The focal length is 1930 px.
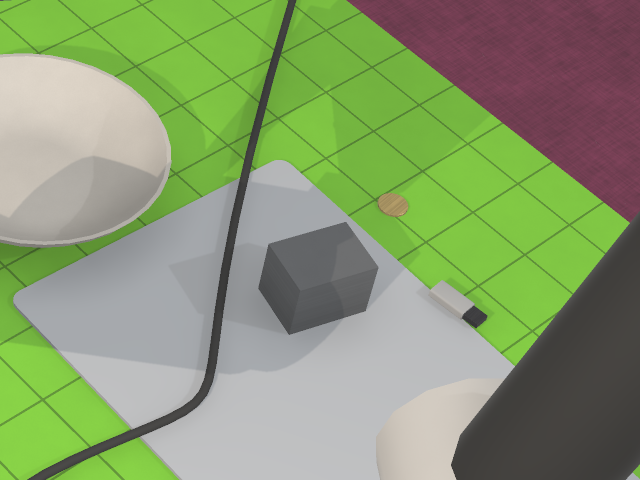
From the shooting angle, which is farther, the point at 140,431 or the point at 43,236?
the point at 43,236

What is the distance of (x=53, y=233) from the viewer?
127.4cm

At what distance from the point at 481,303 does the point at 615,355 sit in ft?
1.61

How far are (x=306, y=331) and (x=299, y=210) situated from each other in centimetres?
11.0

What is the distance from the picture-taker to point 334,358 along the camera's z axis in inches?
49.12

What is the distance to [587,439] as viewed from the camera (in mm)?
846

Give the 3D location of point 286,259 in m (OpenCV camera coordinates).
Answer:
(-0.022, 0.013, 1.240)

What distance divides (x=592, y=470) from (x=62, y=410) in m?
0.43

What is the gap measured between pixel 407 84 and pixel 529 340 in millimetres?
254

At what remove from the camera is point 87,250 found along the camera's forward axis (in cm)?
127.7

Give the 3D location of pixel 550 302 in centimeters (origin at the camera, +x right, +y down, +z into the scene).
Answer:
(15.8, 4.3, 132.1)

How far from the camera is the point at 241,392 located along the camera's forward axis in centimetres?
121.4

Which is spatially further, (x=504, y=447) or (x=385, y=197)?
(x=385, y=197)

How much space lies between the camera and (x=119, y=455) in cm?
116.7

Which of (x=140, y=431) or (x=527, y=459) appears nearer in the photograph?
(x=527, y=459)

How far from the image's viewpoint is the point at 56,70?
134.7cm

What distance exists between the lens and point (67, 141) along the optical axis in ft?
4.39
